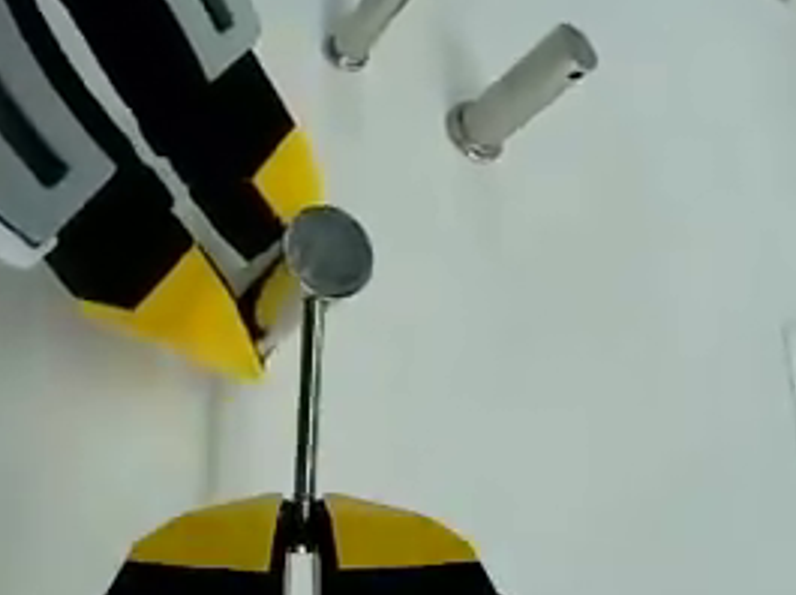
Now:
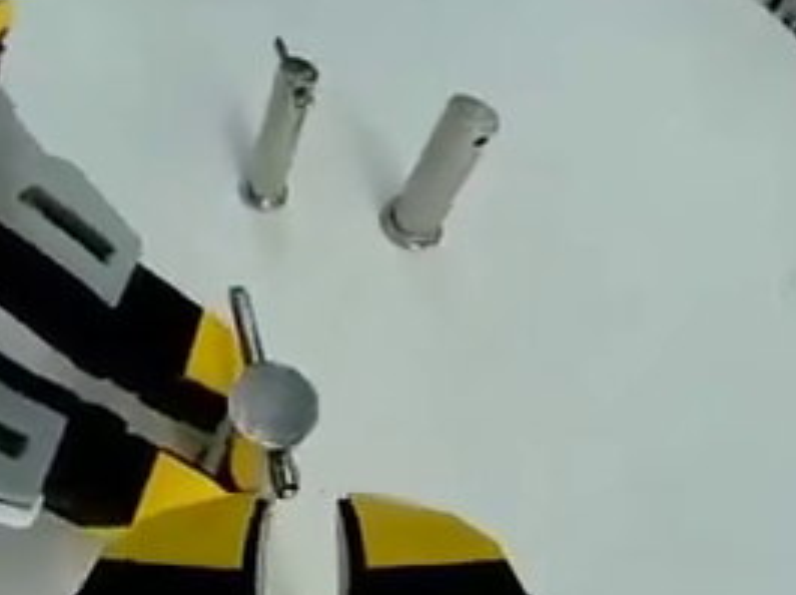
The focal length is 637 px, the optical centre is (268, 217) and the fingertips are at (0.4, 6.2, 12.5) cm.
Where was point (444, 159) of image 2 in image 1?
[530, 81]
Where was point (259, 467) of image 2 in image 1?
[291, 309]
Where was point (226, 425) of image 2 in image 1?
[272, 254]
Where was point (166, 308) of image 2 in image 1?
[261, 106]
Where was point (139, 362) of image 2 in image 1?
[207, 153]
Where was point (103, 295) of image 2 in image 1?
[205, 66]
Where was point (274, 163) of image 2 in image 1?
[366, 27]
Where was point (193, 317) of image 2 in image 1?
[283, 127]
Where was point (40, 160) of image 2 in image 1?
out of view
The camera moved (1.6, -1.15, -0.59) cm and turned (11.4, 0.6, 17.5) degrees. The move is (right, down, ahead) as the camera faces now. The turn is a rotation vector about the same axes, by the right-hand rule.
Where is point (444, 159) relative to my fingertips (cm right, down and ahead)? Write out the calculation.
Same point in image 1: (530, 81)
Lens distortion: too large to triangulate
Estimated depth: about 22.0 cm
Right of the camera: about 6.3 cm
Down from the camera: about -2.1 cm
Offset = (right, down, depth) - fingertips = (6.3, -2.1, 22.0) - (0.4, 6.2, 12.5) = (5.9, -8.3, 9.5) cm
Between the fingers? no
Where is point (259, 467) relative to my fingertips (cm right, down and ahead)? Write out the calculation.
Same point in image 1: (291, 309)
Lens distortion: small
With the camera's turn undone = (291, 309) rotated by (-11.4, -0.6, -17.5) degrees = (333, 431)
Parallax in x = 333 - 259 = 74 px
Pixels from centre = 333 - 268 = 65 px
Depth = (focal length * move right - pixels from centre * move ahead) / parallax = (637 * 1.6 - 65 * (-0.59)) / 74 = (1019.2 - (-38.35)) / 74 = 1057.55 / 74 = 14.3 cm
Right of the camera: about -0.2 cm
Down from the camera: about 5.9 cm
Offset = (right, down, depth) - fingertips = (-0.2, 5.9, 14.3) - (0.4, 6.2, 12.5) = (-0.6, -0.3, 1.8) cm
Between the fingers? no
